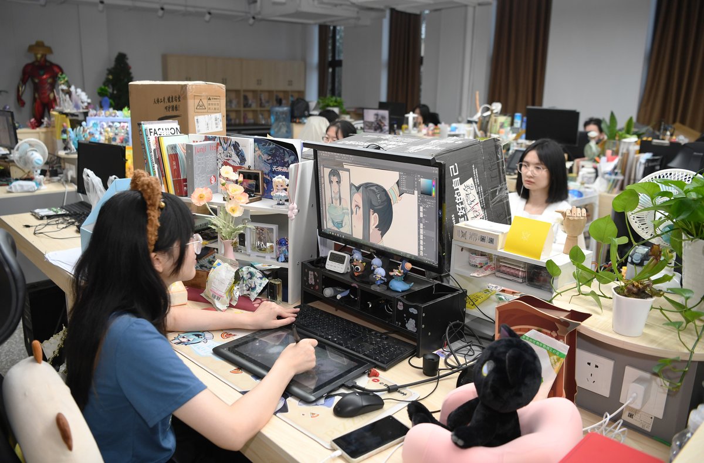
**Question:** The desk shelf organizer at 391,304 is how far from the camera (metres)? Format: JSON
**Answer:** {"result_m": 2.20}

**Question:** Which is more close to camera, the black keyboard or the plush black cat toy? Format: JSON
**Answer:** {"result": "plush black cat toy"}

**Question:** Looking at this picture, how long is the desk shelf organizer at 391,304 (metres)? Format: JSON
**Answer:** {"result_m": 0.48}

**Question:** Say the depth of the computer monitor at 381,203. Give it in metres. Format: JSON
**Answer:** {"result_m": 2.19}

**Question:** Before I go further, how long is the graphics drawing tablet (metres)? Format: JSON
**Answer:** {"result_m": 0.42}

